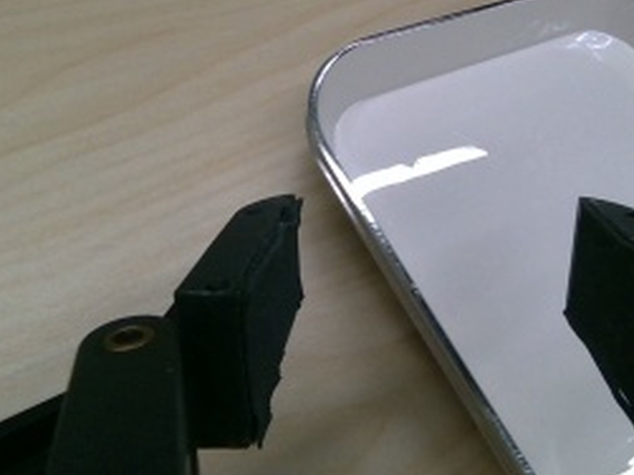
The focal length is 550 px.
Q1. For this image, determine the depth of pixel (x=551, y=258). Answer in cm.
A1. 15.6 cm

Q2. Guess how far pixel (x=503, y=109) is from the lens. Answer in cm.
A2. 18.0 cm

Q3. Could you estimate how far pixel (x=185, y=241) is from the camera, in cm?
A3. 15.2 cm

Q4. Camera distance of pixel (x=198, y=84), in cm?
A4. 17.7 cm

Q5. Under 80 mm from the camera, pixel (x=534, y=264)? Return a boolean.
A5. false

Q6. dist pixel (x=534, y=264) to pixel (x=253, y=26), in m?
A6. 0.123 m

